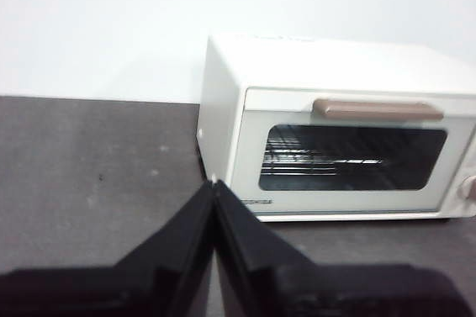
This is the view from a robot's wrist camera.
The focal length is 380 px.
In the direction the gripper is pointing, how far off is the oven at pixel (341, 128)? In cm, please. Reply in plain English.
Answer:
Moving straight along its axis, the tool tip reaches the level of the oven at pixel (341, 128) after 28.9 cm.
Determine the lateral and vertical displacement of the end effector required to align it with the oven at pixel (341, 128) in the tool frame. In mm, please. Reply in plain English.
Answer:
The alignment correction needed for the oven at pixel (341, 128) in the end effector's frame is 142 mm to the right and 91 mm down.
